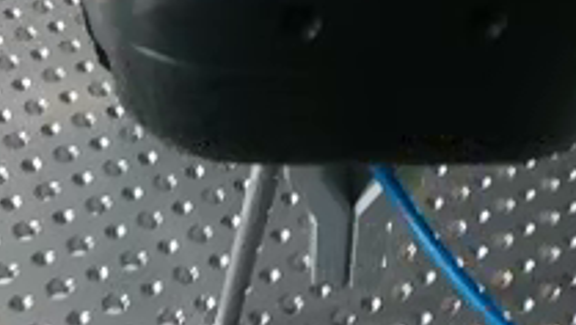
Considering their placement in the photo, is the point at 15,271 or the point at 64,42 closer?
the point at 15,271

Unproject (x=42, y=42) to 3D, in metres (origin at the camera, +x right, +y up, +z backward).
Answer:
(-0.107, 0.052, -0.372)

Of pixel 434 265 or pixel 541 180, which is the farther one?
pixel 541 180

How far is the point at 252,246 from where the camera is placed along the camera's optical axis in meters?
0.250

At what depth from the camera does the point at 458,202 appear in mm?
357

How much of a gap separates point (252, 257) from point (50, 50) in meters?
0.166

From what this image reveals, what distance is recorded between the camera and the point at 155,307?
29.5 centimetres

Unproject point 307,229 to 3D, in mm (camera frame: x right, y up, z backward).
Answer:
(8, -27, -331)

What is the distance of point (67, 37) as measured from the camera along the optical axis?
1.236 ft

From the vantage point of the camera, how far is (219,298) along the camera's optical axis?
0.991 ft

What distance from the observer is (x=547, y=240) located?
351 mm

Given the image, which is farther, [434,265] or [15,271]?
[434,265]

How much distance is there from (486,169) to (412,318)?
0.092 metres

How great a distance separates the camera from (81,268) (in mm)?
299

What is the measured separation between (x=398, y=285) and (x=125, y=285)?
104 mm

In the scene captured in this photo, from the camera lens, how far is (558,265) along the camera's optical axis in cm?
34.3

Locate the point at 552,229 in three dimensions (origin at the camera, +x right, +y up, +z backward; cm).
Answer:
(11.3, -2.9, -35.6)

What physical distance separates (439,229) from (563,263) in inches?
2.10

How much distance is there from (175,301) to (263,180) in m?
0.090

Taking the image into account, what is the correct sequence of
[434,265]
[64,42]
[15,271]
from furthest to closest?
[64,42], [434,265], [15,271]

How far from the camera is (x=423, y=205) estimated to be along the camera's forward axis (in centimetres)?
35.2

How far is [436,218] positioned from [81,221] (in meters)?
0.144

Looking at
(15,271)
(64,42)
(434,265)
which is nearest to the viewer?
(15,271)
